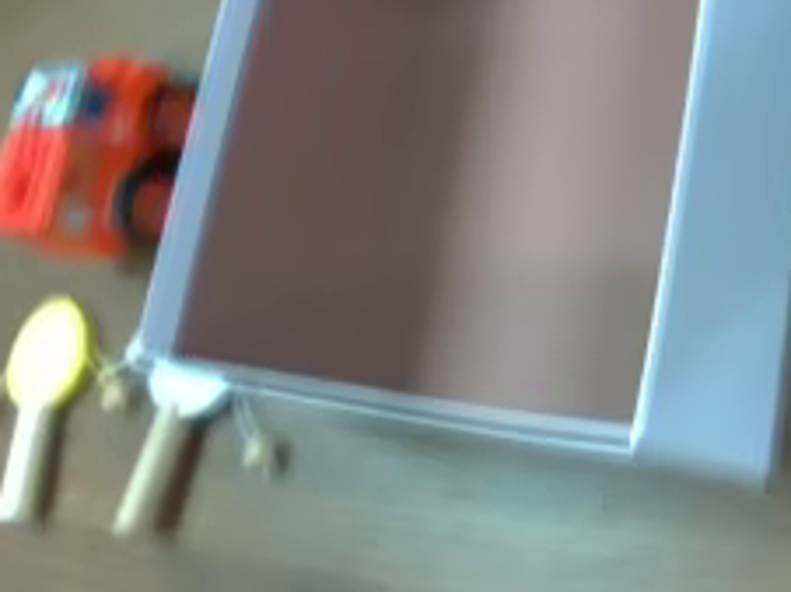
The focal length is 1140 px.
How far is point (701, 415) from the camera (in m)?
0.302
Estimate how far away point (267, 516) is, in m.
0.447
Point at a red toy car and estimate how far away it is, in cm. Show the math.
Pixel: (106, 106)
Endpoints: (63, 252), (112, 59)
Apparent span = sqrt((112 - 63)**2 + (252 - 59)**2) = 199 px
True span ~ 8.9 cm
Depth = focal length * true span / apparent span = 1140 * 8.9 / 199 = 51.0 cm
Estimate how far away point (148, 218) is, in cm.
51.5
